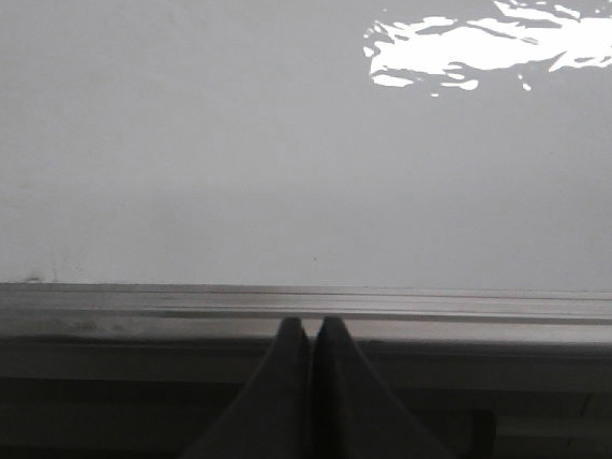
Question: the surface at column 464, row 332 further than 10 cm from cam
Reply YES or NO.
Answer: YES

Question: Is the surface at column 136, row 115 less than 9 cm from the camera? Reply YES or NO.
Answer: NO

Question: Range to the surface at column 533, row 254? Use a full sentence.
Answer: The picture puts the surface at column 533, row 254 at a depth of 18.3 cm.

